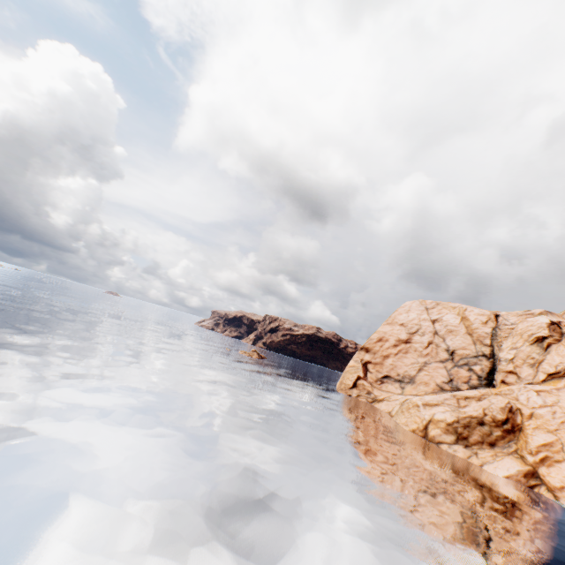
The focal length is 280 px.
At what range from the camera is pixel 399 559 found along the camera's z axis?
12.9 meters

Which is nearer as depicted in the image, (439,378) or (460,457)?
(460,457)

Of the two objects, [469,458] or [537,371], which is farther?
[537,371]

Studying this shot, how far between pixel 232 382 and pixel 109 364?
15.6 m

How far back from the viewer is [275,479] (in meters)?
16.8

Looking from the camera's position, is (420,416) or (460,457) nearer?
(460,457)

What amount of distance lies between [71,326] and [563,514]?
65888 mm

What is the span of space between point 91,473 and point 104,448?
7.99ft

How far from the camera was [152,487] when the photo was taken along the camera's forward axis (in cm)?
1299

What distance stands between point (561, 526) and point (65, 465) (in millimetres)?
34377

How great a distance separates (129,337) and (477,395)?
59797mm

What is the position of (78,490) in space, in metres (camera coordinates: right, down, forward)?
(-8.36, 8.50, 11.55)

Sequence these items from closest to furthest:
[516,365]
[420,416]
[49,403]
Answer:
1. [49,403]
2. [420,416]
3. [516,365]

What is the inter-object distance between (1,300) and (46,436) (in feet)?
186

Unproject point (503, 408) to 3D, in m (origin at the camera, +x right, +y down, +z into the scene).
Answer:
(28.60, 16.27, 36.53)

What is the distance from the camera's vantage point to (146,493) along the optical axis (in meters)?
12.5

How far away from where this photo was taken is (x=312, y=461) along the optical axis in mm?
20781

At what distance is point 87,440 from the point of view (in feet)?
50.0

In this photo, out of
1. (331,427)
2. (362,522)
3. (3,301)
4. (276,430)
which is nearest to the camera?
(362,522)

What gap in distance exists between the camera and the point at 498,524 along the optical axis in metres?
19.2

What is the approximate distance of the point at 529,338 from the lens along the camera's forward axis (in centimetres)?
4672

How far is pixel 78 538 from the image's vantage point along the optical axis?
371 inches

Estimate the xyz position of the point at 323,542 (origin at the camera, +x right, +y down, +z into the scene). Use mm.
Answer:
(1833, 11612, 12617)
